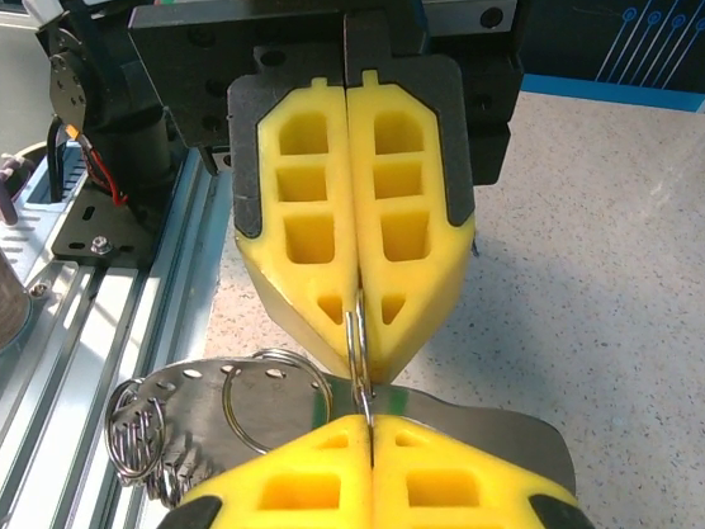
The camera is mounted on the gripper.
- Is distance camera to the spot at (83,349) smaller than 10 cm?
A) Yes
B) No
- B) No
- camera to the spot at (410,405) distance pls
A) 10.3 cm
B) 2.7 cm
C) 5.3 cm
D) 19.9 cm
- A) 10.3 cm
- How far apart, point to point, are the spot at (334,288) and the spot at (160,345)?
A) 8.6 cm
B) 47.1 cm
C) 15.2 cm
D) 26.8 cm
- D) 26.8 cm
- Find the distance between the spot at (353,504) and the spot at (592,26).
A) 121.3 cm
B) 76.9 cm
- B) 76.9 cm
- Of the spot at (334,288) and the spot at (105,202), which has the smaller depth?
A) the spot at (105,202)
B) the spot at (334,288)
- B) the spot at (334,288)
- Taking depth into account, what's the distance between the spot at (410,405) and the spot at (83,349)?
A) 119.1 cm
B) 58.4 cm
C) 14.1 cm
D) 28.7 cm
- D) 28.7 cm
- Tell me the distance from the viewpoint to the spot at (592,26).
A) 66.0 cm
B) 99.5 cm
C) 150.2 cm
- A) 66.0 cm
